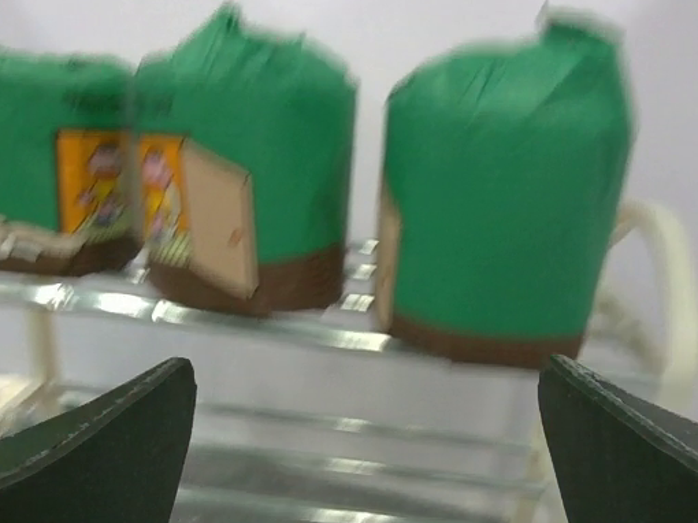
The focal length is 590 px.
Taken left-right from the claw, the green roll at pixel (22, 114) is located 6.7 inches to the left.
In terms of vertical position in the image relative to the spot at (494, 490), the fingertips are further up.
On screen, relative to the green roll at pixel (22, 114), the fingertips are lower.
